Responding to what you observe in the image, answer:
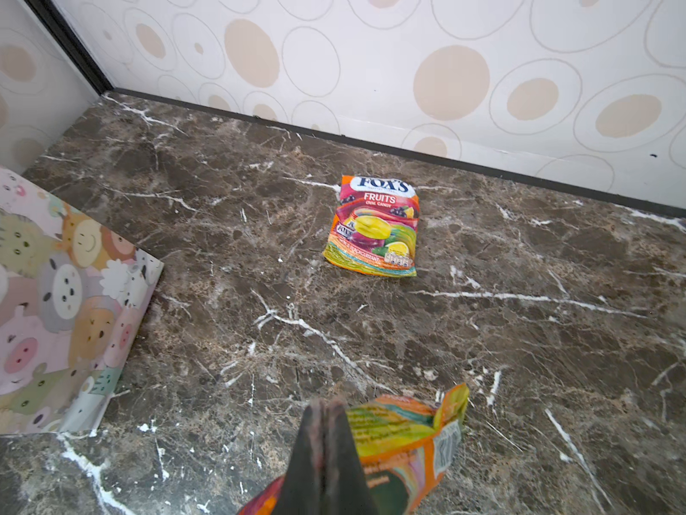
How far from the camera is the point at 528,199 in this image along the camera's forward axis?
1.495ft

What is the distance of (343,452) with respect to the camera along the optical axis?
0.236 ft

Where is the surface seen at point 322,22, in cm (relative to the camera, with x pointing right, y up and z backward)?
(-3.2, 32.0, -41.5)

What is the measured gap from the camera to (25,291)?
21.4 cm

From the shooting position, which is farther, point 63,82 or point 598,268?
point 63,82

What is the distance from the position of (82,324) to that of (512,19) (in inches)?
22.33

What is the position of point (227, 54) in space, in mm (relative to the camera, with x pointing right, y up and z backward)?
(-209, 342, -502)

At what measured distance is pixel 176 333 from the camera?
0.377 m

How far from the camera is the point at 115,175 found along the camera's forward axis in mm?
508

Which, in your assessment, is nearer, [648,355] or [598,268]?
[648,355]

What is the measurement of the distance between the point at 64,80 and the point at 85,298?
2.055ft

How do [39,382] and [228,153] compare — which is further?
[228,153]

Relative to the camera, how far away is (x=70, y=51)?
57.2cm

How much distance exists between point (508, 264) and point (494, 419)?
187 mm

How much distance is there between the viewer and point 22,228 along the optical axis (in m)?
0.219

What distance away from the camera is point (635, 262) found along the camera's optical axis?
407 millimetres

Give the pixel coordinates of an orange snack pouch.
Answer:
(403, 441)

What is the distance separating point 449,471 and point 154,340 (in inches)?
15.12
